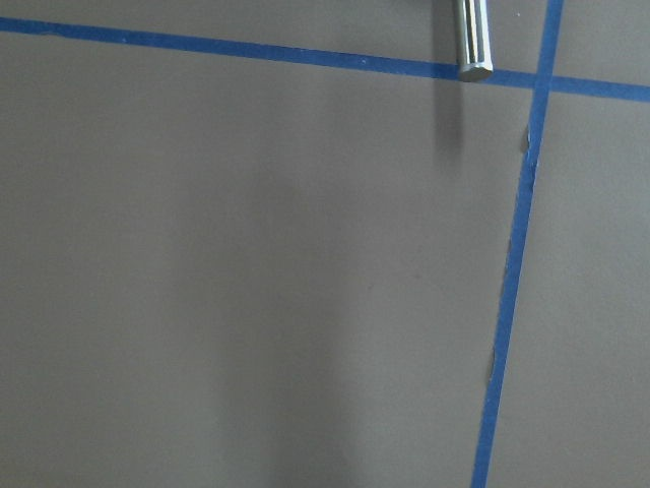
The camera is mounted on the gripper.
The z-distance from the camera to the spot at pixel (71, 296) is 341 mm.
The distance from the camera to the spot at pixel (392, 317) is 322 mm.
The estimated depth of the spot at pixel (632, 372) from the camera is 310 mm.
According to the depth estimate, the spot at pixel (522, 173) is 310 mm from the camera.
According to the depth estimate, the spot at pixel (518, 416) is 318 mm from the camera.
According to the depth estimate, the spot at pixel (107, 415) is 342 mm from the camera.
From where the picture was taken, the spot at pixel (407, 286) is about 320 mm away.
